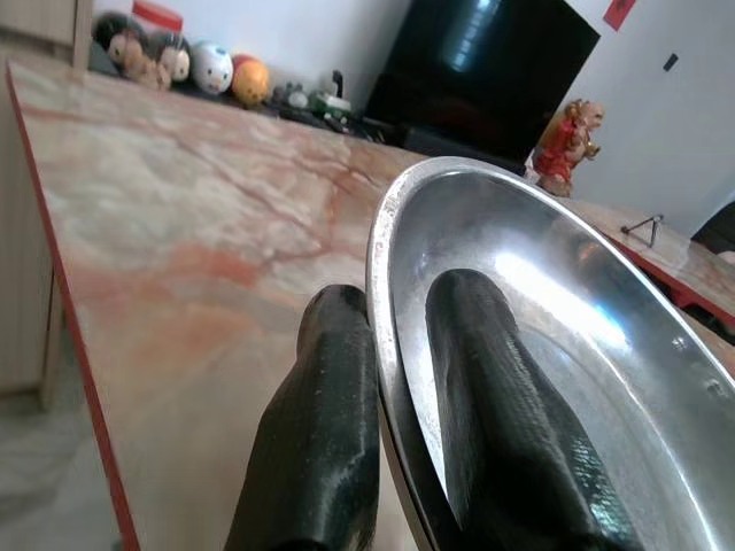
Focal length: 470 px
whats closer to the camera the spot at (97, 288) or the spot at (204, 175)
The spot at (97, 288).
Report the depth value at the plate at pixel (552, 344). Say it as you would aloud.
Nineteen centimetres.
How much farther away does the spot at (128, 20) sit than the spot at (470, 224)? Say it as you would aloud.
Seventy-eight centimetres.
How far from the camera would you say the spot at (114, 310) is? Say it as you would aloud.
Twenty-five centimetres.
